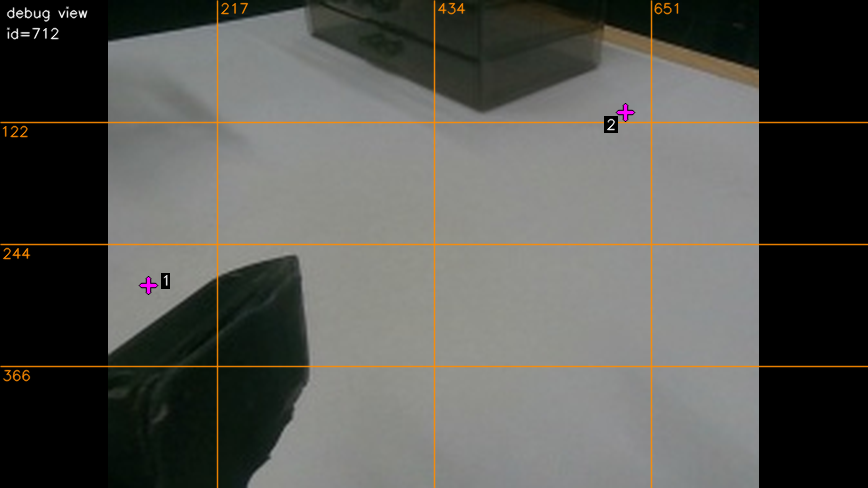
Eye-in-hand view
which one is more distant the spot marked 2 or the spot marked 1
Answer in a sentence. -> When the spot marked 2 and the spot marked 1 are compared by camera distance, the farther is the spot marked 2.
